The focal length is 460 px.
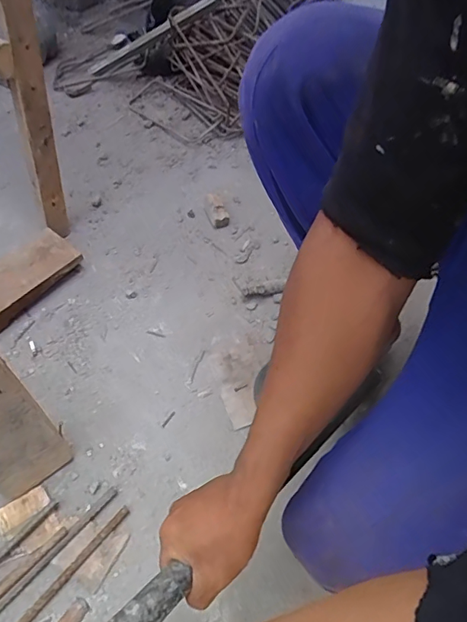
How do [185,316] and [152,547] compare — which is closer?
[152,547]

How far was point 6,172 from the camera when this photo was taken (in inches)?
45.65

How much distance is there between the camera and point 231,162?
114.7 cm

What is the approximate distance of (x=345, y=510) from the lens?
17.65 inches

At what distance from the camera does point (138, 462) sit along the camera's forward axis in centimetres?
71.9

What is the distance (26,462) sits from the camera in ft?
2.121

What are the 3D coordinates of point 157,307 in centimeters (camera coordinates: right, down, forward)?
(-14.6, -0.6, 89.4)

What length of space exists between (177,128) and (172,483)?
92.7 cm

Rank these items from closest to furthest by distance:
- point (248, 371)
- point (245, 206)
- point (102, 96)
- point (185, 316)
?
1. point (248, 371)
2. point (185, 316)
3. point (245, 206)
4. point (102, 96)

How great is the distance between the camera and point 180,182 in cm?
111.1

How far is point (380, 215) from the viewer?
310 mm

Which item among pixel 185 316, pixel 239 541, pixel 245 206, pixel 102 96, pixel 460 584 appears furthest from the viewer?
pixel 102 96

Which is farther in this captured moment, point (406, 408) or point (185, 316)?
point (185, 316)

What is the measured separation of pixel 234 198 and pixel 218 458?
1.984 ft

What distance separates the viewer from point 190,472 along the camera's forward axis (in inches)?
27.87

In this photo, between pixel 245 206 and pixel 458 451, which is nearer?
pixel 458 451

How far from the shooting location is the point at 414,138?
0.908ft

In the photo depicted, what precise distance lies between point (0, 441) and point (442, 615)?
0.535 m

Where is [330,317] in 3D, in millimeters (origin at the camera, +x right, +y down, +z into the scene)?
(74, 5, 353)

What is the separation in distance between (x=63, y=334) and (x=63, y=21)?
1.423 m

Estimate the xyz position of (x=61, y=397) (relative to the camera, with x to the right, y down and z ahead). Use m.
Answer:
(-0.291, 0.146, 0.785)

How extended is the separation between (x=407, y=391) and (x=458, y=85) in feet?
0.945

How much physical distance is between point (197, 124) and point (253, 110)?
0.898 meters
